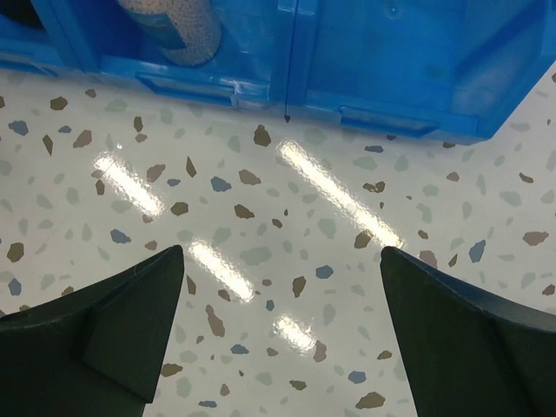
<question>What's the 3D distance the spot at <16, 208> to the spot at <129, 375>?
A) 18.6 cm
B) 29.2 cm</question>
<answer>B) 29.2 cm</answer>
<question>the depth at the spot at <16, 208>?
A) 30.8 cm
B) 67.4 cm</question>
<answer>A) 30.8 cm</answer>
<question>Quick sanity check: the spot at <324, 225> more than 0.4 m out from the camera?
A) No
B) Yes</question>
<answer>A) No</answer>
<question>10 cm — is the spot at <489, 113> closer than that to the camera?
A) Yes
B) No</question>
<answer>B) No</answer>
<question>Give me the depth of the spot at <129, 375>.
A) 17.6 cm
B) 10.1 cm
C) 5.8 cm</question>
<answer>B) 10.1 cm</answer>
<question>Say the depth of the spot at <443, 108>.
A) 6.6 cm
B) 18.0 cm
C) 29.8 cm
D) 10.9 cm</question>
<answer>C) 29.8 cm</answer>
